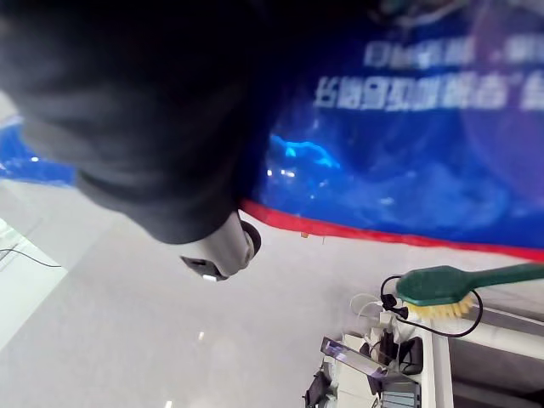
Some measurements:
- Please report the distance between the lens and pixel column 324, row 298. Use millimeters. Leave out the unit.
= 977
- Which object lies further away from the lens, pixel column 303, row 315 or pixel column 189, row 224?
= pixel column 303, row 315
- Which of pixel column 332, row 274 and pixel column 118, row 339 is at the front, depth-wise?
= pixel column 332, row 274
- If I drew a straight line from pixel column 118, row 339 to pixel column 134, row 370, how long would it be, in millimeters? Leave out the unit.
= 168
